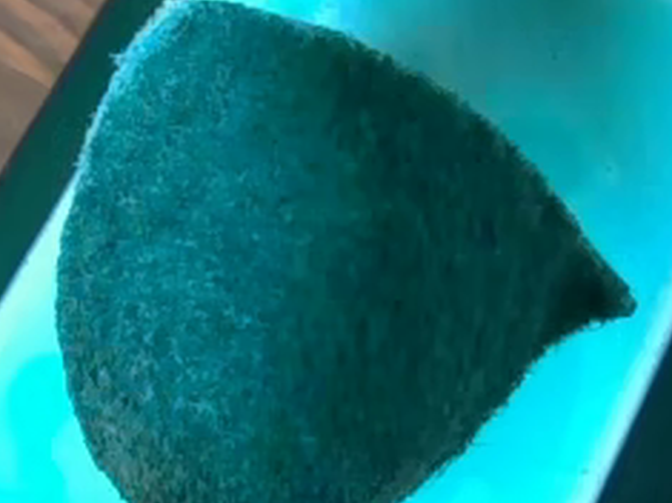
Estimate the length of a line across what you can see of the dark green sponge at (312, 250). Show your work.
Real size ≈ 4.6 cm
Opposite edges: (107, 472), (453, 99)
Size in pixels = sqrt((453 - 107)^2 + (472 - 99)^2) = 509 px
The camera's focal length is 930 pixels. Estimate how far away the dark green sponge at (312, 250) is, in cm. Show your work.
Distance = focal length * real size / size in pixels = 930 * 4.6 / 509 = 8.4 cm
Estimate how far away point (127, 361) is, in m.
0.079
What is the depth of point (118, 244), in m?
0.082
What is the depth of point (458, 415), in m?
0.082
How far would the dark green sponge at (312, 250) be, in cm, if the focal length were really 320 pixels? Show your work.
Distance = focal length * real size / size in pixels = 320 * 4.6 / 509 = 2.9 cm
